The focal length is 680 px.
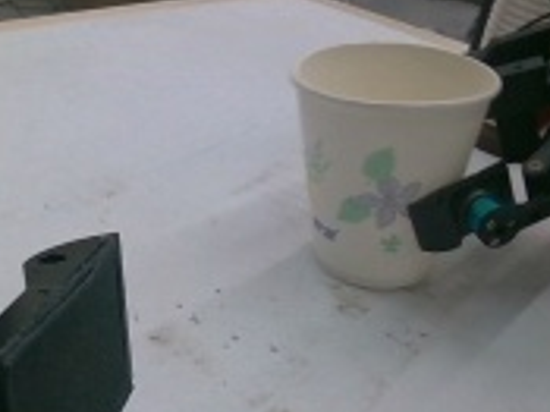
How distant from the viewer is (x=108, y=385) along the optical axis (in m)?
0.096

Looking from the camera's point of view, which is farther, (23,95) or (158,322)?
(23,95)

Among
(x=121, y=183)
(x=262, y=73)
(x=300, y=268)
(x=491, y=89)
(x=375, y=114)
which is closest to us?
(x=375, y=114)

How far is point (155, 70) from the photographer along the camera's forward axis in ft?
1.523

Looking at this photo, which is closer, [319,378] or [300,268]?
[319,378]

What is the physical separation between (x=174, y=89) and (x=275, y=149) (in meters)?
0.093

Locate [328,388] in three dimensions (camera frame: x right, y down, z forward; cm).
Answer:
(1.8, 6.1, 22.3)

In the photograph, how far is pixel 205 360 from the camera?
0.746ft

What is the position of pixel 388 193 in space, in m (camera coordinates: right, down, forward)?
(0.042, -0.004, 0.254)

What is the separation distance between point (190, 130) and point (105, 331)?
0.301 meters

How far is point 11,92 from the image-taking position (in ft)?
1.303

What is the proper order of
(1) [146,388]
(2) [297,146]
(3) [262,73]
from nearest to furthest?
(1) [146,388], (2) [297,146], (3) [262,73]

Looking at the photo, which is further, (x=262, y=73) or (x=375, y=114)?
(x=262, y=73)

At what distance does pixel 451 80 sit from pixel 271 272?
10.9cm

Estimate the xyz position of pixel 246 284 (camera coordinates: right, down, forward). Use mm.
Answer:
(-11, 31, 269)

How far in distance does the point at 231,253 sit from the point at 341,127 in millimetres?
75

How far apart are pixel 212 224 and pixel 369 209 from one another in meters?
0.079

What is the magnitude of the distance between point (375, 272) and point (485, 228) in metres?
0.050

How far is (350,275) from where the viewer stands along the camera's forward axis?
0.277 meters

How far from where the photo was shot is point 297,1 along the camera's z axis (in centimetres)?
70.2

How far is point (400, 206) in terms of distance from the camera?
0.257 metres

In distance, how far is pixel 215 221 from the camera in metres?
0.308

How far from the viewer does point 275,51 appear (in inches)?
21.41
